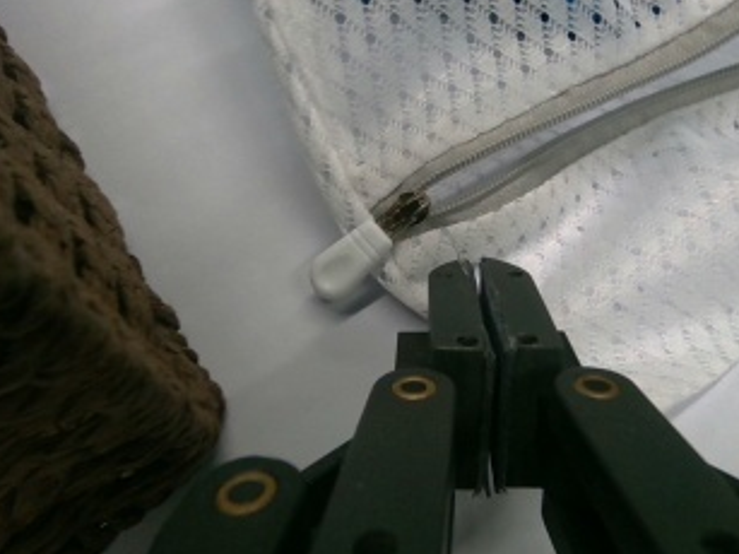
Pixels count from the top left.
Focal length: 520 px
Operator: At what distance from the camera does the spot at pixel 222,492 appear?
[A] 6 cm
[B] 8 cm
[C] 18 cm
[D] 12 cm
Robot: A
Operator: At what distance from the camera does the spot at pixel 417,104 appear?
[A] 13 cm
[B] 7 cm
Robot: A
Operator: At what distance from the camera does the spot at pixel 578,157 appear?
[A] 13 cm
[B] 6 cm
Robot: A
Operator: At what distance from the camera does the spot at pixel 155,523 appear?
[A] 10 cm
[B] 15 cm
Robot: A
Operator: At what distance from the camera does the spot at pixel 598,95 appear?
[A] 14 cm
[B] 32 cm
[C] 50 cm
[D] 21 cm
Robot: A
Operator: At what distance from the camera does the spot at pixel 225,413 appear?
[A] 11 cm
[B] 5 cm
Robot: A
